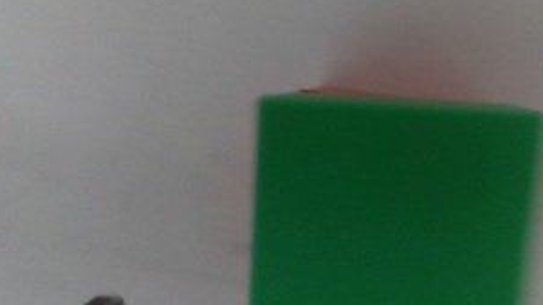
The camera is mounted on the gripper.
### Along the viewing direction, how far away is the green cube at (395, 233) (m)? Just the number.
0.16

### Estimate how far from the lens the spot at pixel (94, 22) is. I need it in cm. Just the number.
26

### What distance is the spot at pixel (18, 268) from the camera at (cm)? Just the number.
28

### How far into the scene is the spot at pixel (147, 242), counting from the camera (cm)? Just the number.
27

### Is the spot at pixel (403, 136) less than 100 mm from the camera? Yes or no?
No.

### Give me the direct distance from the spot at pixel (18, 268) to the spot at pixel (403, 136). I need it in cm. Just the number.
17

